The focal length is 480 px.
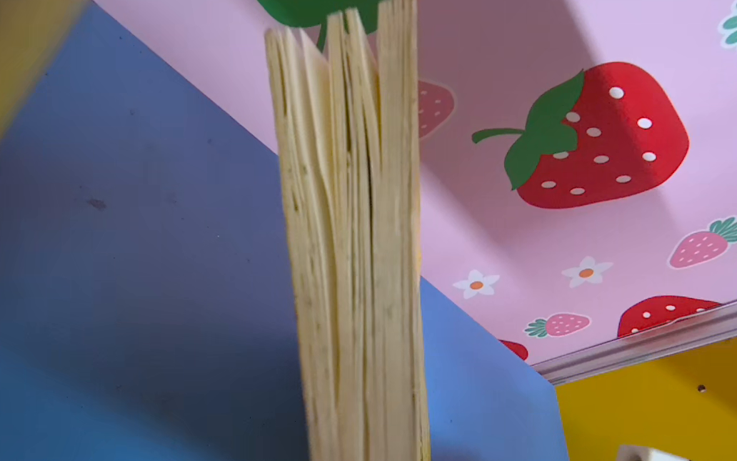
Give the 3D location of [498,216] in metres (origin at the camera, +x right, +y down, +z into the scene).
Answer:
(0.157, -0.012, 0.587)

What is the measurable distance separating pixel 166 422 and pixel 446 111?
39.5 centimetres

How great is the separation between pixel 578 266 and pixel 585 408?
230 mm

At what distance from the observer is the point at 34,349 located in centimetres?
14.7

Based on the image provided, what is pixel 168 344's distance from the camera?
0.595ft

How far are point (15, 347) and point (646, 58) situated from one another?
0.50 meters

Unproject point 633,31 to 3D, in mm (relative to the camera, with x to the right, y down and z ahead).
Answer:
(226, -155, 431)

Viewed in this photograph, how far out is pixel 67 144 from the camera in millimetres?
185

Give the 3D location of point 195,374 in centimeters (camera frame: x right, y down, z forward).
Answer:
(-6.9, 5.4, 18.5)

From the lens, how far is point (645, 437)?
41.3cm

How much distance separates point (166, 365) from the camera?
0.582 ft

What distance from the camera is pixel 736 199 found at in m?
0.55

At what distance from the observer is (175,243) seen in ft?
0.67

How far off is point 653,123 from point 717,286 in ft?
1.05

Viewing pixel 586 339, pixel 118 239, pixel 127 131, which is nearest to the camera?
pixel 118 239

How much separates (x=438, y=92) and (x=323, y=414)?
17.30 inches

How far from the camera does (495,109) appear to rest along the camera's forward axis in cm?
48.7

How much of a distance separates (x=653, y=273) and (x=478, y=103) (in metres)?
0.37

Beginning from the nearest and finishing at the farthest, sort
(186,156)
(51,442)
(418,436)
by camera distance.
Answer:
1. (418,436)
2. (51,442)
3. (186,156)

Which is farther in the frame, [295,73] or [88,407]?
[88,407]

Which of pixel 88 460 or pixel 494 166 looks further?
pixel 494 166

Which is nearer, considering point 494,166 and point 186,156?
point 186,156

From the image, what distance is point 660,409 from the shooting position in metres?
0.42
